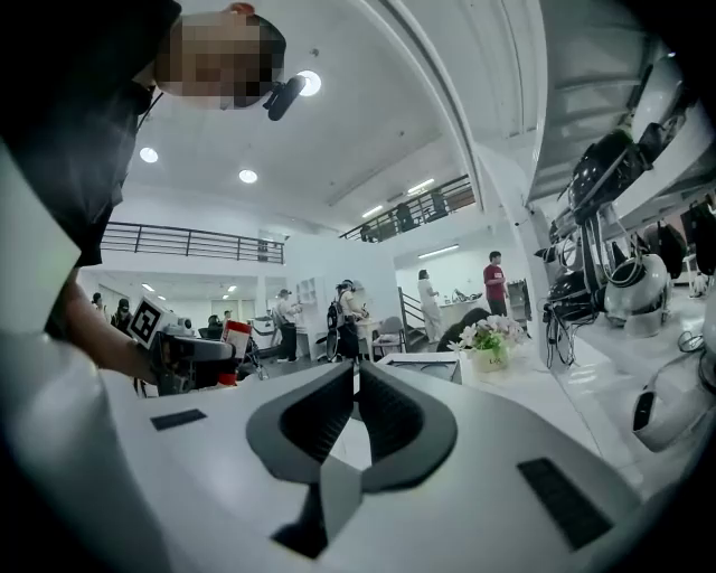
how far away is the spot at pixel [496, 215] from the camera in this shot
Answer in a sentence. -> The distance between the lens and the spot at pixel [496, 215] is 2.88 m.
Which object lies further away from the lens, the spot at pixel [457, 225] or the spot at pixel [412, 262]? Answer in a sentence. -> Comparing the spot at pixel [412, 262] and the spot at pixel [457, 225], the more distant object is the spot at pixel [412, 262].
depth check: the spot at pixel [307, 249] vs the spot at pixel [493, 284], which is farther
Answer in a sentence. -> When the spot at pixel [307, 249] and the spot at pixel [493, 284] are compared by camera distance, the farther is the spot at pixel [307, 249].
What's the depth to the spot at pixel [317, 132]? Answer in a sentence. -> In camera coordinates, the spot at pixel [317, 132] has a depth of 3.56 m.
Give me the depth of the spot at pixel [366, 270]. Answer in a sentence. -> The camera is separated from the spot at pixel [366, 270] by 3.18 m.
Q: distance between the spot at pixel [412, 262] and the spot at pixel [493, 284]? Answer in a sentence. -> The actual distance between the spot at pixel [412, 262] and the spot at pixel [493, 284] is close to 2.68 m.
